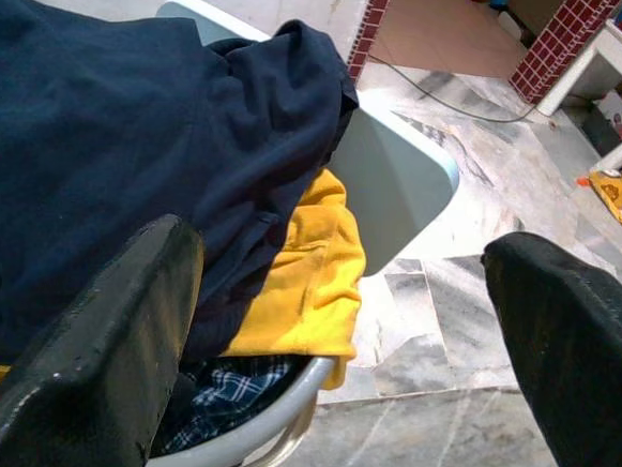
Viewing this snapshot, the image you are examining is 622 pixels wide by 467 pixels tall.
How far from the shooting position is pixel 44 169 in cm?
21.0

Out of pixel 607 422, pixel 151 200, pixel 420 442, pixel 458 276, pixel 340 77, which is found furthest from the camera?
pixel 458 276

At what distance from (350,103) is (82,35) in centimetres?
19.1

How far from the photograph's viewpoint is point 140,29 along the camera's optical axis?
304 millimetres

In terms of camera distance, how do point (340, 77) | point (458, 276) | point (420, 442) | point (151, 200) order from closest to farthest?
point (151, 200) → point (340, 77) → point (420, 442) → point (458, 276)

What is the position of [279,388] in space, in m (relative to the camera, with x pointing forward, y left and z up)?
(0.314, 0.023, -0.113)

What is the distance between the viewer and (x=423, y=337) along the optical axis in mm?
1041

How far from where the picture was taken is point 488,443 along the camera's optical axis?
932 mm

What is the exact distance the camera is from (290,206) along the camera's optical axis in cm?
31.0

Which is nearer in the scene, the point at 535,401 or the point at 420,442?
the point at 535,401

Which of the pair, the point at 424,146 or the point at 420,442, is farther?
the point at 420,442

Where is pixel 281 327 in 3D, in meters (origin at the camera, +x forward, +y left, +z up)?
(0.326, 0.023, -0.071)

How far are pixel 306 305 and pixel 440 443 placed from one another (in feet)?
2.423

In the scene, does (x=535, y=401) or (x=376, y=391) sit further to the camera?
(x=376, y=391)

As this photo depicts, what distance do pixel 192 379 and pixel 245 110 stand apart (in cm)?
19.5

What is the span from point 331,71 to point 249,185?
11.5 centimetres

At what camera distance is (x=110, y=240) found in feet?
0.724

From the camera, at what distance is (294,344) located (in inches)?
12.44

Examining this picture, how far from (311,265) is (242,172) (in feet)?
0.344

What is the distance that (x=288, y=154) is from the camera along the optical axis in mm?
309

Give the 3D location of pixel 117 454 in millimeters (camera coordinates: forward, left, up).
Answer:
(65, 30, -34)

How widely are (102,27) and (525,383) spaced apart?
32.7 centimetres

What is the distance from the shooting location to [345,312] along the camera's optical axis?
33.5 cm
